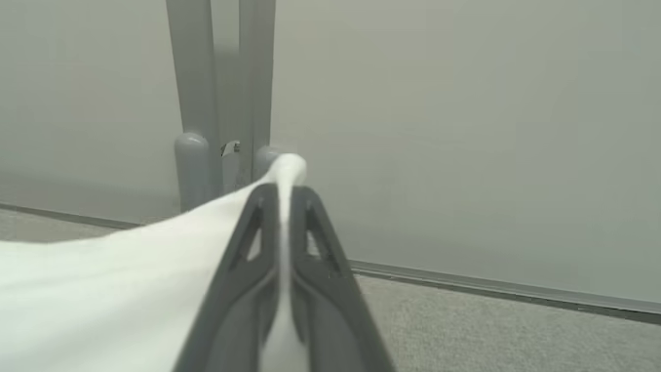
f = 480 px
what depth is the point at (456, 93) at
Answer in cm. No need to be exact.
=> 44 cm.
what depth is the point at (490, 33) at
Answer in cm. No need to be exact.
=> 41 cm.
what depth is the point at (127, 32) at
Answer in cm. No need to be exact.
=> 42 cm.
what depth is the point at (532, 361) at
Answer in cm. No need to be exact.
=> 23 cm.
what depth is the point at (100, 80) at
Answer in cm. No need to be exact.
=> 45 cm.
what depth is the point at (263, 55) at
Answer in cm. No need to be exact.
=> 43 cm.
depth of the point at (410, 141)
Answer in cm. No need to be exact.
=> 48 cm.
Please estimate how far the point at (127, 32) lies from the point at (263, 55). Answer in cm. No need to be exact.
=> 13 cm.
